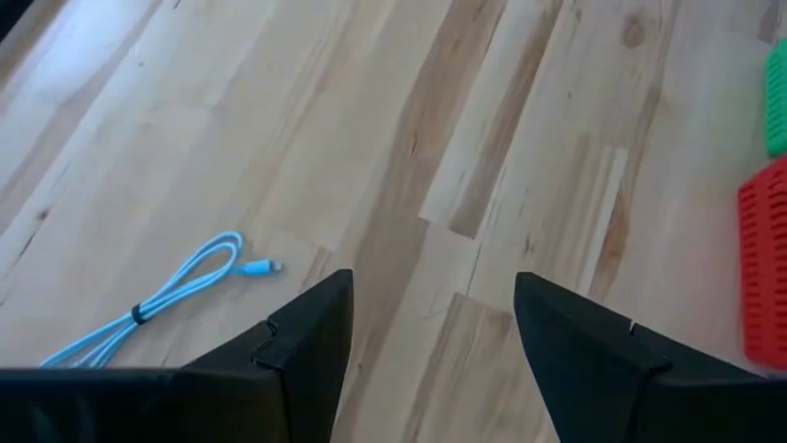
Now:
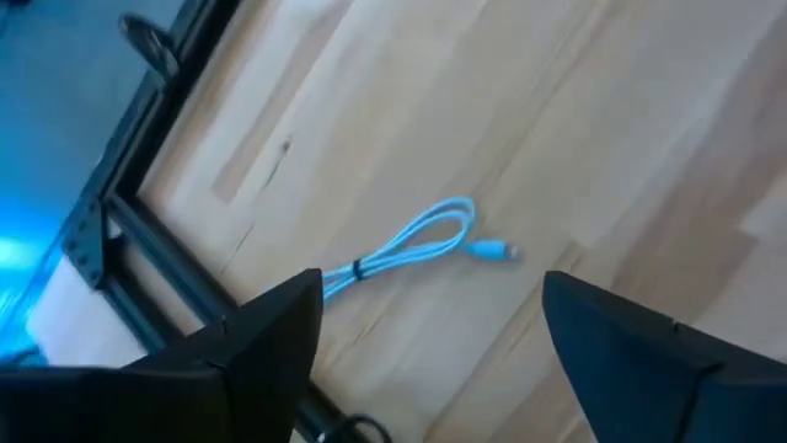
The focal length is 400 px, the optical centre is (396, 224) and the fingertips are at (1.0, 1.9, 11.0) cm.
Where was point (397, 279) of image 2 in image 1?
[178, 315]
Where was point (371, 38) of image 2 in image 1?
[130, 114]
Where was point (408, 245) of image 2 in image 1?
[186, 280]
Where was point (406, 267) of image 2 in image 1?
[186, 300]
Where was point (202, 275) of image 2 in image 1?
out of view
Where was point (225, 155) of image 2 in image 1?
out of view
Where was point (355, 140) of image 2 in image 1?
[124, 199]
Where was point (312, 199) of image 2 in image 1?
[79, 261]
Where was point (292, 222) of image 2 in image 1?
[53, 287]
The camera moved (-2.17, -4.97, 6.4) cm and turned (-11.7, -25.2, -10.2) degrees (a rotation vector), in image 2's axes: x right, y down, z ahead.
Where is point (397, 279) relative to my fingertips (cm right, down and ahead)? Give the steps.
In image 1: (178, 315)
Lens distortion: small
Corrected for the turn = (178, 315) rotated by (11.7, 25.2, 10.2) degrees = (370, 205)
Disparity in y = 205 - 279 = -74 px
Pixels from centre = 205 - 224 = -19 px
Depth = (focal length * move down - pixels from centre * move ahead) / disparity = (400 * (-4.97) - (-19) * 6.4) / (-74) = (-1988 - (-121.6)) / (-74) = -1866.4 / (-74) = 25.2 cm
Right of the camera = (x - centre x) * depth / focal length = (397 - 396) * 25.2 / 400 = 0.1 cm
Down from the camera = (y - centre y) * depth / focal length = (279 - 224) * 25.2 / 400 = 3.5 cm
Offset = (right, down, depth) - fingertips = (0.1, 3.5, 25.2) - (1.0, 1.9, 11.0) = (-0.9, 1.6, 14.2) cm
Between the fingers? no
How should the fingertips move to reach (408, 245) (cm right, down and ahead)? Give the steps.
In image 1: (186, 280)
Lens distortion: small
Corrected for the turn = (186, 280) rotated by (11.7, 25.2, 10.2) degrees = (379, 176)
Disparity in y = 176 - 245 = -69 px
Pixels from centre = 176 - 224 = -48 px
Depth = (focal length * move down - pixels from centre * move ahead) / disparity = (400 * (-4.97) - (-48) * 6.4) / (-69) = (-1988 - (-307.2)) / (-69) = -1680.8 / (-69) = 24.4 cm
Right of the camera = (x - centre x) * depth / focal length = (408 - 396) * 24.4 / 400 = 0.7 cm
Down from the camera = (y - centre y) * depth / focal length = (245 - 224) * 24.4 / 400 = 1.3 cm
Offset = (right, down, depth) - fingertips = (0.7, 1.3, 24.4) - (1.0, 1.9, 11.0) = (-0.3, -0.6, 13.4) cm
Between the fingers? no
